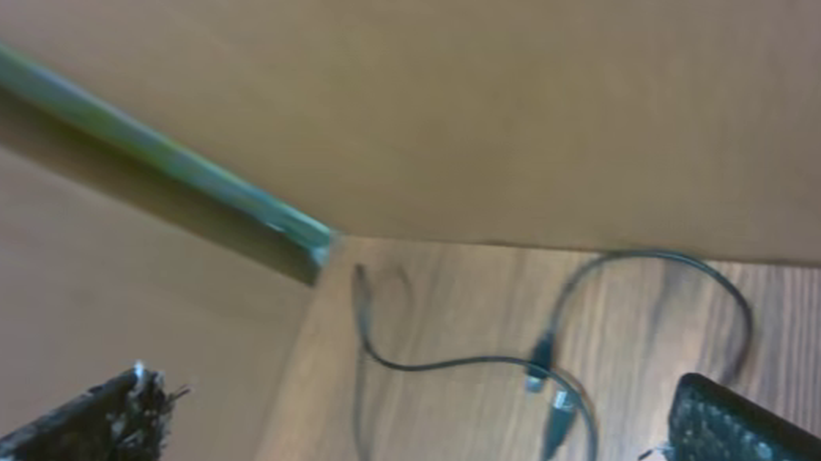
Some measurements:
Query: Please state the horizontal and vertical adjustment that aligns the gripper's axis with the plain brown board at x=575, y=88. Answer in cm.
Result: 6.5 cm to the right; 2.7 cm up.
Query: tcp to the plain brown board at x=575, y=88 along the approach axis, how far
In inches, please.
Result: Around 6.1 in.
